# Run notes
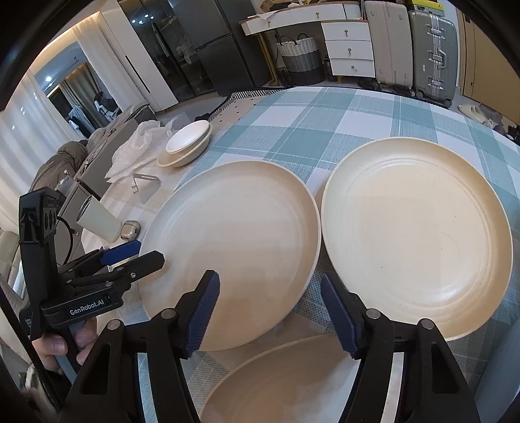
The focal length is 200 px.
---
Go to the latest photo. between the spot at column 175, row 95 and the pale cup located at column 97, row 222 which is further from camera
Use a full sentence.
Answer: Between the spot at column 175, row 95 and the pale cup located at column 97, row 222, the greater distance from the camera belongs to the spot at column 175, row 95.
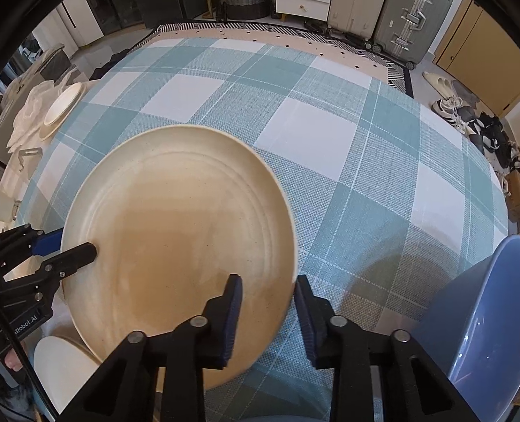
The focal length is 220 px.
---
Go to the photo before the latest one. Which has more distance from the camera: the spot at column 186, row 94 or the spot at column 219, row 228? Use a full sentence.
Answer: Between the spot at column 219, row 228 and the spot at column 186, row 94, the greater distance from the camera belongs to the spot at column 186, row 94.
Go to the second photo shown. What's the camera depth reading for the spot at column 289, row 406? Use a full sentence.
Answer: The spot at column 289, row 406 is at a depth of 4.6 inches.
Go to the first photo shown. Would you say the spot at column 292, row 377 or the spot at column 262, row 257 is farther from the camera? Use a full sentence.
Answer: Looking at the spot at column 292, row 377 and the spot at column 262, row 257, the one further back is the spot at column 262, row 257.
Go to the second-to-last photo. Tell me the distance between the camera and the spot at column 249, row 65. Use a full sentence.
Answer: The spot at column 249, row 65 lies at roughly 59.8 inches from the camera.
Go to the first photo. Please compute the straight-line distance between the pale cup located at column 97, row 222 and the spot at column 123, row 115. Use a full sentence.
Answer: A straight line from the pale cup located at column 97, row 222 to the spot at column 123, row 115 would be 58.0 inches long.
